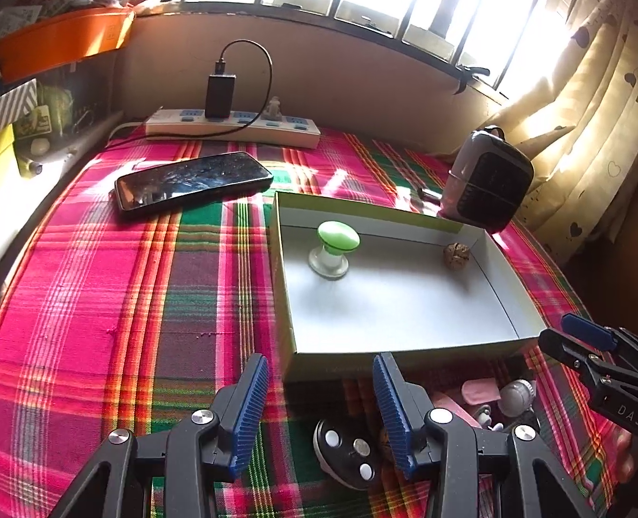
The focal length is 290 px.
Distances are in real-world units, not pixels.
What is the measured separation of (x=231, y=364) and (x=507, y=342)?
195mm

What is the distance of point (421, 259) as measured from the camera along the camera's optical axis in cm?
28.0

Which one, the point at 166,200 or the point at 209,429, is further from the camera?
the point at 166,200

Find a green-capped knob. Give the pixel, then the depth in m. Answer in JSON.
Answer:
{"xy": [335, 248], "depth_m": 0.209}

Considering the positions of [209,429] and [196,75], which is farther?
[196,75]

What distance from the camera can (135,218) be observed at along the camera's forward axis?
220 mm

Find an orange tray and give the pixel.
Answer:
[59, 43]

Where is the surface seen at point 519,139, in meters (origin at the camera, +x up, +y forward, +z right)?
(0.287, 0.514, 0.456)

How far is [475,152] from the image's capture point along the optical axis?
310 mm

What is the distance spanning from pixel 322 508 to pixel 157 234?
227 millimetres

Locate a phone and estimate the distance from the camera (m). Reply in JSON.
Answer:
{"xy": [191, 182], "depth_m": 0.260}

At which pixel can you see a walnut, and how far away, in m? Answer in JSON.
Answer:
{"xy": [456, 254], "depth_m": 0.269}

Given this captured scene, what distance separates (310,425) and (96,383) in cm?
12.9

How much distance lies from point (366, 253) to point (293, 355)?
14.7 cm

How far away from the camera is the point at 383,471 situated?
5.14 inches

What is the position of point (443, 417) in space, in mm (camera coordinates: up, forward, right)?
(-46, 71, 37)

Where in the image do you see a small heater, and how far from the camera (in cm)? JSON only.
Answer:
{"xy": [487, 180], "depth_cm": 32.2}

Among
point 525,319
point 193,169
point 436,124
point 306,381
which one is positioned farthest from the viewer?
point 436,124

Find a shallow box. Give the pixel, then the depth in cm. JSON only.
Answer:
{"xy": [490, 276], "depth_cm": 28.7}

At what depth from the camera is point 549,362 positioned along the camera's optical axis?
22.8cm

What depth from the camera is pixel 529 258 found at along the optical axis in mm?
388

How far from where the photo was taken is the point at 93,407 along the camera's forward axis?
4.34 inches

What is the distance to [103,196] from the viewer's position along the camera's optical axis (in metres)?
0.231
